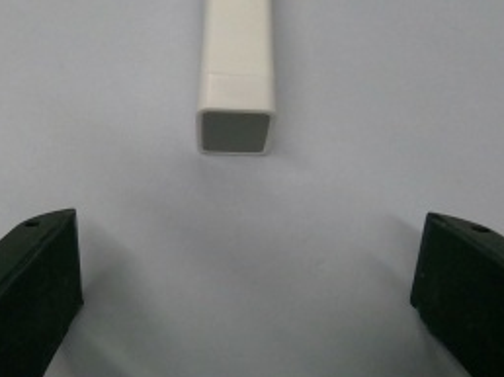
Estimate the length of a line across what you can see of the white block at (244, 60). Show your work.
Real span: about 1.8 cm
Edge pixels: (202, 60), (272, 60)
Apparent span = 272 - 202 = 70 px
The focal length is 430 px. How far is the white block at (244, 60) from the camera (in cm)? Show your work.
Depth = focal length * real span / apparent span = 430 * 1.8 / 70 = 11.1 cm
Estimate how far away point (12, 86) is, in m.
0.133
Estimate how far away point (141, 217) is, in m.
0.112
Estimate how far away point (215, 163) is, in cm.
12.0
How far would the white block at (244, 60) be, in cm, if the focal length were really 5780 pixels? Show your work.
Depth = focal length * real span / apparent span = 5780 * 1.8 / 70 = 148.6 cm
